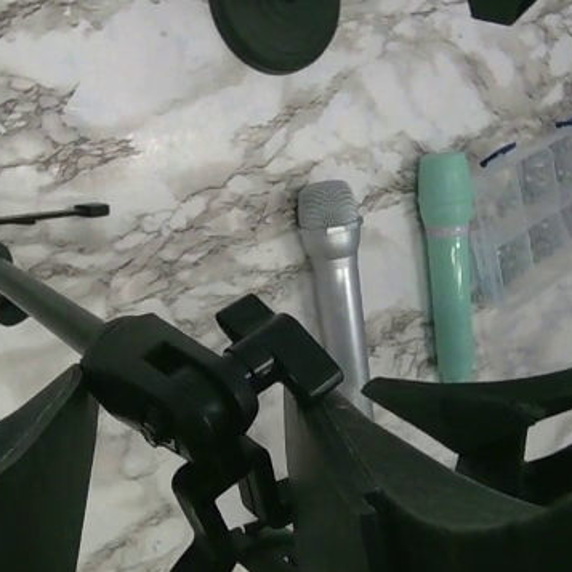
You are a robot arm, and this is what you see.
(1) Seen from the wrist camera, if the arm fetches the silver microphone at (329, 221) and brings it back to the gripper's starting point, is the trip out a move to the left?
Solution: no
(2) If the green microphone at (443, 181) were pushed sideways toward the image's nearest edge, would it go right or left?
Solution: right
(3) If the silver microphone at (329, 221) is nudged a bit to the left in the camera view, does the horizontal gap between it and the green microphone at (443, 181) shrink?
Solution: no
